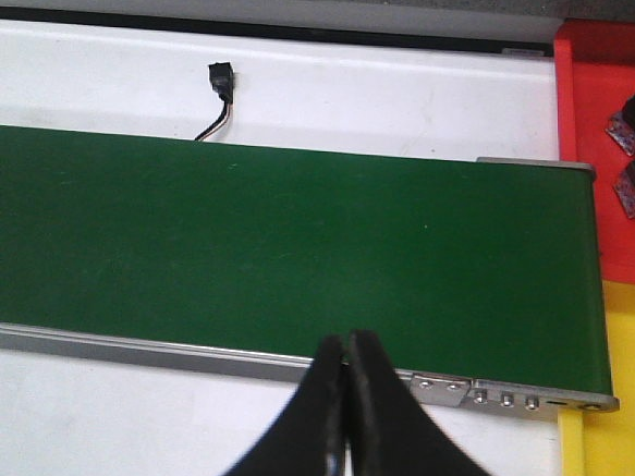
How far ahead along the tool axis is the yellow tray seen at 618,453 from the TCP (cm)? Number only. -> 17
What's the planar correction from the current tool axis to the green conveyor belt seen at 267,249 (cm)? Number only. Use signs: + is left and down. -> 6, 6
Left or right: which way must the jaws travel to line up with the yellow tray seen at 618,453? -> right
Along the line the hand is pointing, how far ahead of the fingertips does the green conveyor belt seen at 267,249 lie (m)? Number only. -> 0.22
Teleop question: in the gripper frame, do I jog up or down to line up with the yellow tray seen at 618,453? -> down
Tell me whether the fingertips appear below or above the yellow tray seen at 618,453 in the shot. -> above
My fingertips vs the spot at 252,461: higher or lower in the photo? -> higher
